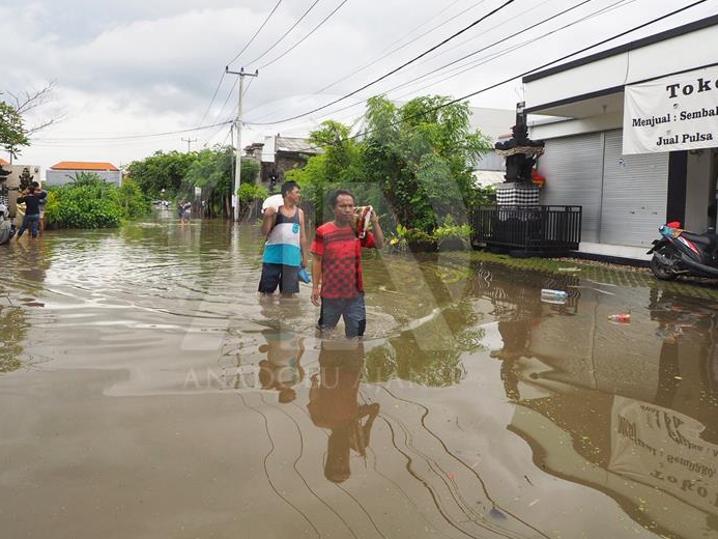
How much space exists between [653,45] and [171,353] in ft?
38.2

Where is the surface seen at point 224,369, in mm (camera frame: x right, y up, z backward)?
(-1098, -811, -4748)

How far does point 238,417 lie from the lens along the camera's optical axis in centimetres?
379

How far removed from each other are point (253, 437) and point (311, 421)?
46 centimetres

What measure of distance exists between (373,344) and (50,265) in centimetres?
757

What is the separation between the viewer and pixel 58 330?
224 inches

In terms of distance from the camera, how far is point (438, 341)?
6.13m

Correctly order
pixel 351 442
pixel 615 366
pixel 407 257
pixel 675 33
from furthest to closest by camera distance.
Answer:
1. pixel 407 257
2. pixel 675 33
3. pixel 615 366
4. pixel 351 442

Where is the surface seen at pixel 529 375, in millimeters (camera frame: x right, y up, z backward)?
(1417, -881, -5049)

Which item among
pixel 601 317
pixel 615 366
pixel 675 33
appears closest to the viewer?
pixel 615 366

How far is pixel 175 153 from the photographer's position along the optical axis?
62.3 m

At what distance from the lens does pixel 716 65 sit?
407 inches

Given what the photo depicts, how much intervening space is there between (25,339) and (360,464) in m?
3.69

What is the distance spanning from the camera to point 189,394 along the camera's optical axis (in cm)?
414

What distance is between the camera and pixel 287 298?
7465 millimetres

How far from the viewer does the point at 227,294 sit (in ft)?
26.9

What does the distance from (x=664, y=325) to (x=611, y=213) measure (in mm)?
8186

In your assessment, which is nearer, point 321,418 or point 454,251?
point 321,418

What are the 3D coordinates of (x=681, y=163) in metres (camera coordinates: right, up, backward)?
(6.79, 2.26, -12.82)

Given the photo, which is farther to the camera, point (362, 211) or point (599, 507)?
point (362, 211)

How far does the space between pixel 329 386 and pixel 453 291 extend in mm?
5251

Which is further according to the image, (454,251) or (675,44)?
(454,251)

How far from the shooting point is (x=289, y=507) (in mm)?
2776
